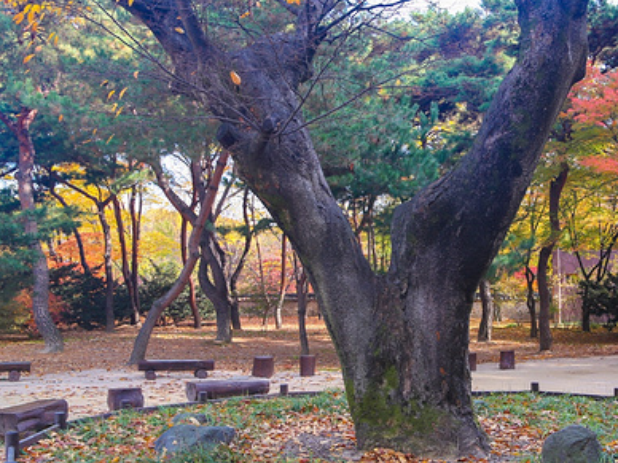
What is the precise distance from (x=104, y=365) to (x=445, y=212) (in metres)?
12.0

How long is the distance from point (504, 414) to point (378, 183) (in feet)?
23.8

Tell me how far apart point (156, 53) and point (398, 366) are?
8.24m

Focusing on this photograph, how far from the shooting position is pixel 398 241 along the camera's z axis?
6.39 m

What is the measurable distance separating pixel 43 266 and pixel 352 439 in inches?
588

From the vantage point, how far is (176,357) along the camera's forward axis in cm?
1796

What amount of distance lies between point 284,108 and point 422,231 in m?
1.65

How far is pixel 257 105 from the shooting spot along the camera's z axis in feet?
21.7

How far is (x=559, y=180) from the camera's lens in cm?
1787

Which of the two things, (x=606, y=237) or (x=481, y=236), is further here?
(x=606, y=237)

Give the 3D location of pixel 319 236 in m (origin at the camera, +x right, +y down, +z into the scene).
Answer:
(0.10, 0.04, 6.57)

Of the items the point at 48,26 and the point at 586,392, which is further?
the point at 48,26

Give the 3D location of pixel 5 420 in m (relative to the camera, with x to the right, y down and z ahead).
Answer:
(-2.94, 1.86, 7.86)

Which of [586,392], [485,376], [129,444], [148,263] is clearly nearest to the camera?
[129,444]

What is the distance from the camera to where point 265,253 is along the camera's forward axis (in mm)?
37383

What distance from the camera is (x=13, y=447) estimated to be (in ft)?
21.0

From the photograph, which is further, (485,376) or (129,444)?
(485,376)

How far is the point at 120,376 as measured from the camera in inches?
559

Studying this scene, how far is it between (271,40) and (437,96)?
11729mm

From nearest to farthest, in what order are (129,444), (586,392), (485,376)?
(129,444)
(586,392)
(485,376)

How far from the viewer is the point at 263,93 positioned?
6.66m

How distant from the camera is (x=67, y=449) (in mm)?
6854

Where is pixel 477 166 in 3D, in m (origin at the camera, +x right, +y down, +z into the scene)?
(1.30, -0.51, 5.83)
